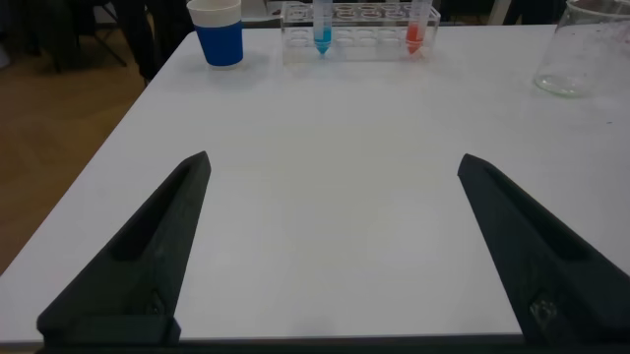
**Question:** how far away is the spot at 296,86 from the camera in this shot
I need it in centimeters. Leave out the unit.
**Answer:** 46.1

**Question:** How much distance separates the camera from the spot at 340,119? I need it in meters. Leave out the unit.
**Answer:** 0.398

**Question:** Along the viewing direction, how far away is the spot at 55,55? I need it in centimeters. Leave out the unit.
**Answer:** 203.4

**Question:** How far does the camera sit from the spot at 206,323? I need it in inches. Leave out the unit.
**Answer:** 8.6

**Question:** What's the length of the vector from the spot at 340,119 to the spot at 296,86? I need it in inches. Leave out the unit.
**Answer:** 4.1

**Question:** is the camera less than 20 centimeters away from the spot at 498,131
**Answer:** no

